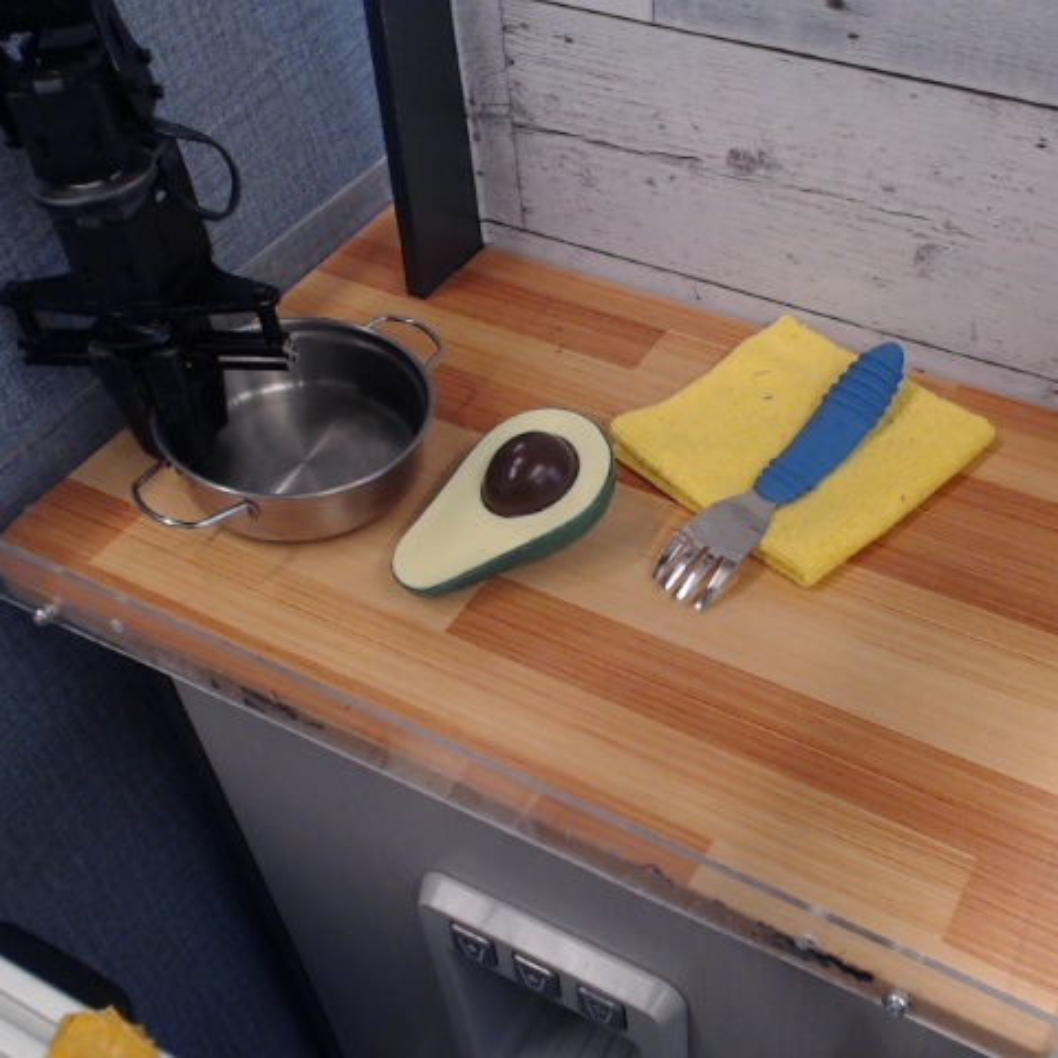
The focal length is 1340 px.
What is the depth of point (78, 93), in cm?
41.0
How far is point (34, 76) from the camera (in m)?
0.413
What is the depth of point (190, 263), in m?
0.475
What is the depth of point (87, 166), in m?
0.425
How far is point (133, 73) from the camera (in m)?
0.422
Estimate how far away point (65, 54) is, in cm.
42.6
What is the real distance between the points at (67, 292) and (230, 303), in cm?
6.3
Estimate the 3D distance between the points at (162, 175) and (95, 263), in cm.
3.7
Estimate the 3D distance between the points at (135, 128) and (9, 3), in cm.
7.0
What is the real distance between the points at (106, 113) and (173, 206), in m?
0.049
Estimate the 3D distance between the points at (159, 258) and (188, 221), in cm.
2.5
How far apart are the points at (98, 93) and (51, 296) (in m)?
0.087
